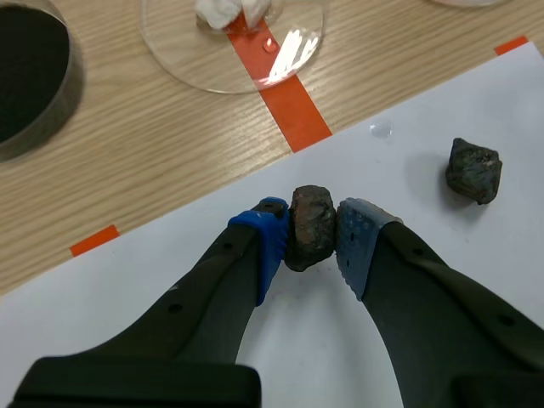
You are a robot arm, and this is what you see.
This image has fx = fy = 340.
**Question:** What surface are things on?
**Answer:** A wooden table partly covered by a white sheet.

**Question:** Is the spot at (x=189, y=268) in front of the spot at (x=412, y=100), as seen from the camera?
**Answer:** yes

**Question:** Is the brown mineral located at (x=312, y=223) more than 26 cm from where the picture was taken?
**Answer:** no

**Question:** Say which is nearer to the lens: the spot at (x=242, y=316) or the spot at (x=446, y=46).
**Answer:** the spot at (x=242, y=316)

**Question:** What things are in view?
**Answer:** Two dark stone-like lumps, a gripper, a clear dish with white material, a dark round container, a white sheet and orange-red tape.

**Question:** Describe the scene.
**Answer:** A black gripper with blue-tipped fingers holds a small dark brown, stone-like lump above a white sheet. Another dark lump rests on the sheet to the right. Behind them, a clear round dish with something white in it and a round container with a dark interior sit on a wooden table marked with orange-red tape.

